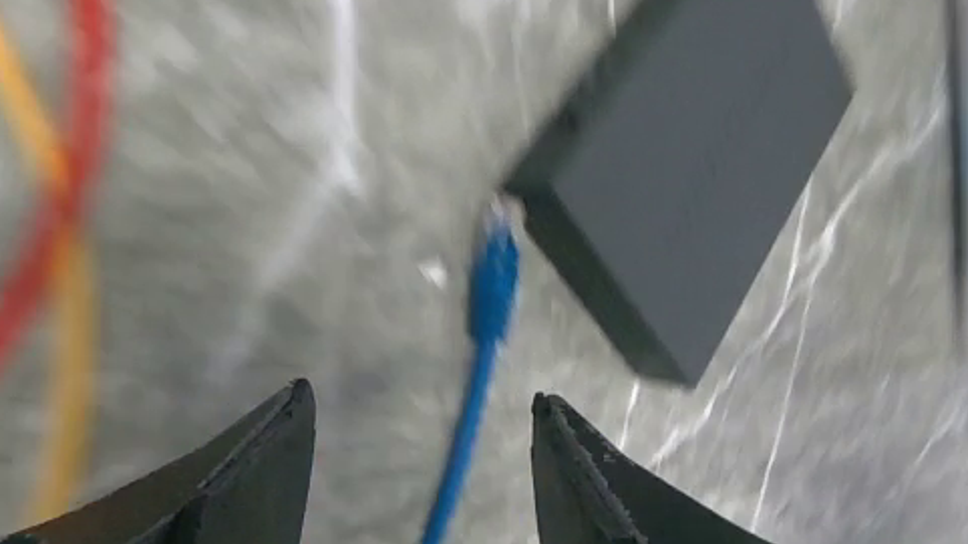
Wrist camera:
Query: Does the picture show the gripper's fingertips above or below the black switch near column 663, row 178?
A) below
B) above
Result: A)
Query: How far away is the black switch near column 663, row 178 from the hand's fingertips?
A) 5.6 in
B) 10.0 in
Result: A)
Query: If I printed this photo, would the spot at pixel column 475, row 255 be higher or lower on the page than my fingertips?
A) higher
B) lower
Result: A)
